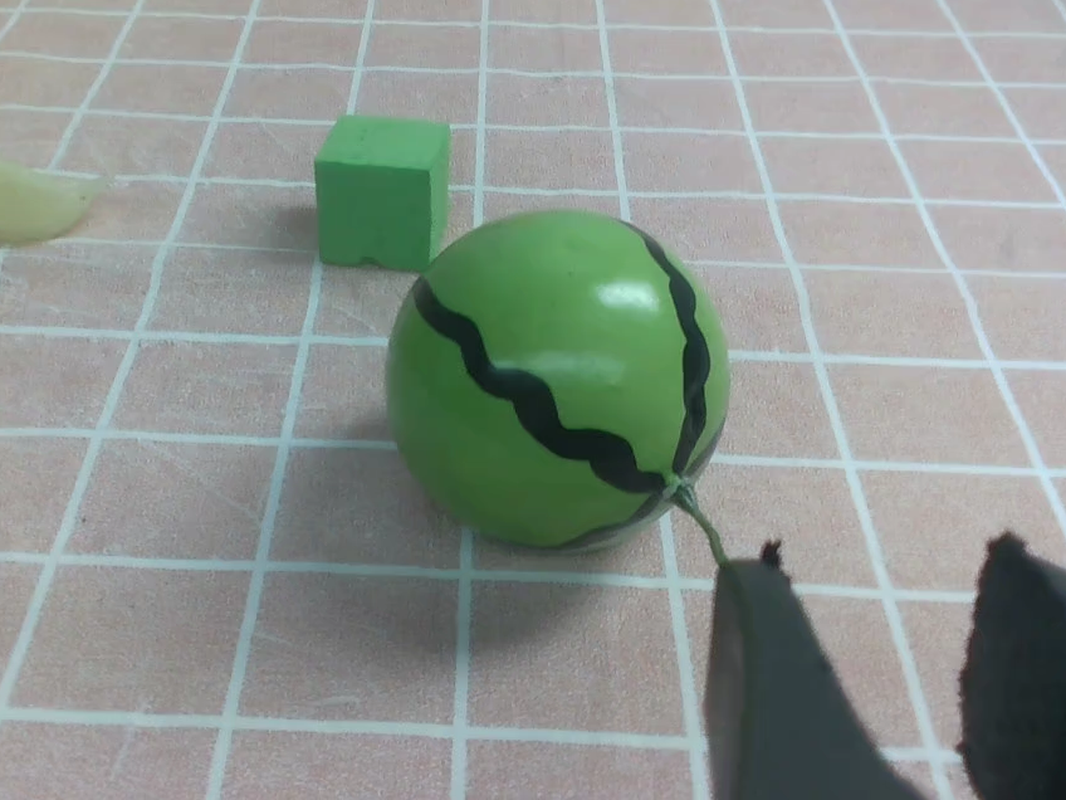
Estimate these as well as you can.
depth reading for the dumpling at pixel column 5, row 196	35.4 cm
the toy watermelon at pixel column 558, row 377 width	7.2 cm
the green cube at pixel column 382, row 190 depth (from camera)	33.0 cm
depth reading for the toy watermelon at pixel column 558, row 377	22.6 cm
